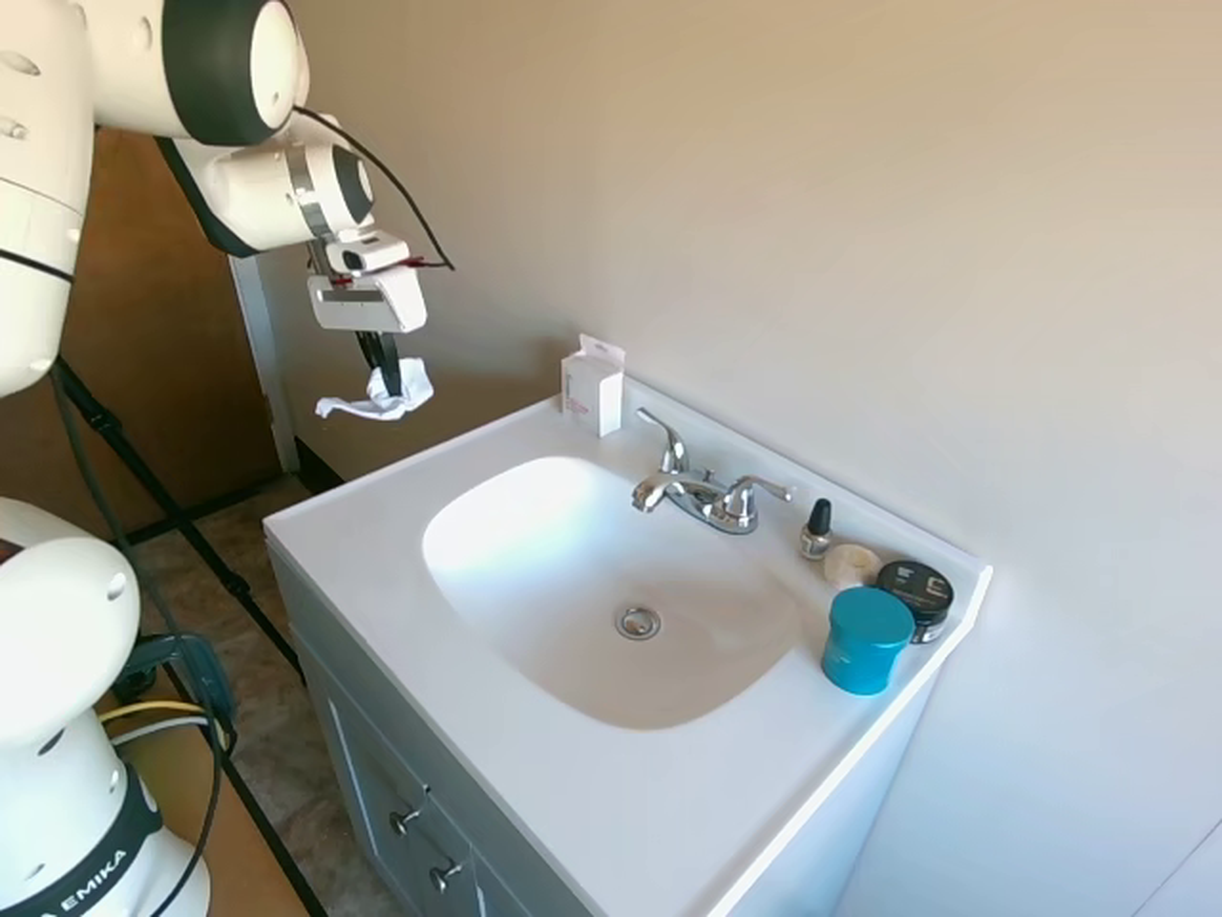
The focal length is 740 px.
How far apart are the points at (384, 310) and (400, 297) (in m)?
0.033
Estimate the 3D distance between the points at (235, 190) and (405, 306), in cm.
21.2
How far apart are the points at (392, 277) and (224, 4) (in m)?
0.493
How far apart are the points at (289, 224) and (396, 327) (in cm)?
16.8
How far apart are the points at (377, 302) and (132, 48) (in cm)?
52.2
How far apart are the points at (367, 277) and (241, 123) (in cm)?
45.4
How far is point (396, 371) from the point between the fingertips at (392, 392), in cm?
3.3
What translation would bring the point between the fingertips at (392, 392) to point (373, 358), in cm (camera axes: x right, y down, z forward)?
-1.7, -4.3, -3.0
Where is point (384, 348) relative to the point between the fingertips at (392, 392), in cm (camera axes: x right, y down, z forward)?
0.3, -5.4, -4.3
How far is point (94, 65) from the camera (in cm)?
39.4
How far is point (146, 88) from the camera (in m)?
0.404
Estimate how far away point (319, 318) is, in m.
1.008
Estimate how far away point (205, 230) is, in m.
0.769
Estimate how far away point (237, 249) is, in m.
0.796
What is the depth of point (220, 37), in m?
0.395
